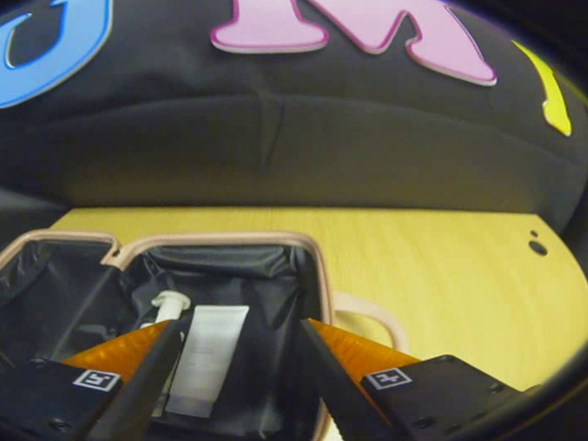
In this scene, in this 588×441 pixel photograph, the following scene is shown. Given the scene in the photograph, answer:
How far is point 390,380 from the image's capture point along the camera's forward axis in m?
0.068

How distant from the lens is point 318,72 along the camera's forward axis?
0.795ft

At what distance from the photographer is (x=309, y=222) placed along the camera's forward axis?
408mm

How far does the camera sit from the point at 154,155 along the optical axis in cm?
31.3

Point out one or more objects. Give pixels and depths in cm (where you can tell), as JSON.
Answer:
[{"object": "suitcase", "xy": [217, 240], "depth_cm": 26.0}, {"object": "yellow table", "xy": [447, 274]}, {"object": "white pump bottle", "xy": [166, 307], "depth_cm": 19.9}, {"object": "pale tube", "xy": [208, 357]}]

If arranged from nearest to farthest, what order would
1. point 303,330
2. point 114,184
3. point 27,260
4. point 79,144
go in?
point 303,330
point 27,260
point 79,144
point 114,184

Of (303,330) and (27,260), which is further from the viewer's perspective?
(27,260)

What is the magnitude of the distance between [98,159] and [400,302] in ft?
1.617

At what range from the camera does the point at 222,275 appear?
10.09 inches

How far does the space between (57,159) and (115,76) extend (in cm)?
22.4

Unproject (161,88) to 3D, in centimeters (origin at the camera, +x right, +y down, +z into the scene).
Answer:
(-14.4, -19.0, 22.7)

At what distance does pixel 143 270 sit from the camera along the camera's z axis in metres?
0.239

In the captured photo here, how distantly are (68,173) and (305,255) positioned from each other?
442 millimetres

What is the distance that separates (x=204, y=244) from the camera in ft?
0.851

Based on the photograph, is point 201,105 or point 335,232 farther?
point 335,232

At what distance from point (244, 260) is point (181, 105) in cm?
22.9

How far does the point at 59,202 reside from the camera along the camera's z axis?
1.186 feet

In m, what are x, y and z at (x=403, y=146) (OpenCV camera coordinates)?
(0.181, -0.134, 0.343)
